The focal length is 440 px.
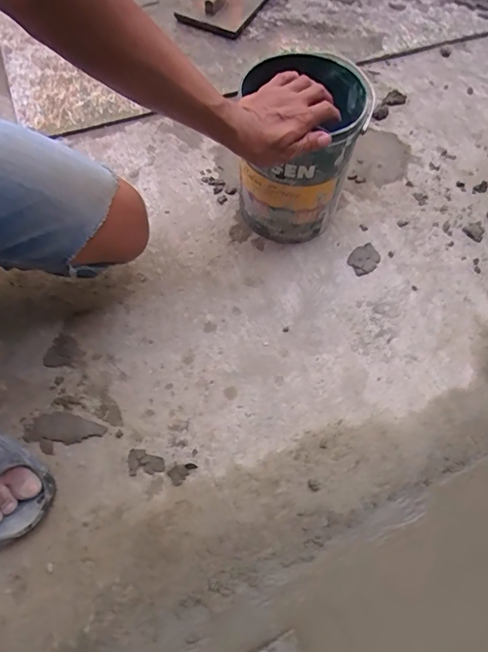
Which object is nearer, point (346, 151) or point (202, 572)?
point (202, 572)

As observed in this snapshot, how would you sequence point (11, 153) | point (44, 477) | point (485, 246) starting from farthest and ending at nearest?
point (485, 246) > point (44, 477) > point (11, 153)

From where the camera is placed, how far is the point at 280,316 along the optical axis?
0.668 meters

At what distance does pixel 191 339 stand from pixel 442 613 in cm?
45.7

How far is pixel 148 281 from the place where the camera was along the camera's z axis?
690 millimetres

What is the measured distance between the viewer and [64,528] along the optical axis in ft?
1.743

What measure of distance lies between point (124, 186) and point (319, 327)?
0.338 meters

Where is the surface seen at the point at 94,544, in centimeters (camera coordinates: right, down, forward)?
(-17.6, 25.8, 52.5)

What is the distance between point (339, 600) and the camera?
0.507m

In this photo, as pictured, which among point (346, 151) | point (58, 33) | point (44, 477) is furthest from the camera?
point (346, 151)

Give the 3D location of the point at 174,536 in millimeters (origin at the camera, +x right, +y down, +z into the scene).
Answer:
(-84, 253, 533)

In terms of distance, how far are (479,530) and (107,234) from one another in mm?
594

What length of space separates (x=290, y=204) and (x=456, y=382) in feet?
1.143

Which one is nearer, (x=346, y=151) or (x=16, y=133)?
(x=16, y=133)

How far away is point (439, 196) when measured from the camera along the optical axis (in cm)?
77.8

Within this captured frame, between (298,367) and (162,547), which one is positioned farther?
(298,367)

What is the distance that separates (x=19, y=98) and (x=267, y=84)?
1.850 feet

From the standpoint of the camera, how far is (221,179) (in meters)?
0.781

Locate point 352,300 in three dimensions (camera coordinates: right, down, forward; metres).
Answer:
(0.169, -0.040, 0.683)

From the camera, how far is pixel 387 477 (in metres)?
0.562

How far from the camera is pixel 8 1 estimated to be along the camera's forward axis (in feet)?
1.144

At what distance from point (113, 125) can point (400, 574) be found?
0.856m

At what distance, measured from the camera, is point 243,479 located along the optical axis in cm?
56.4
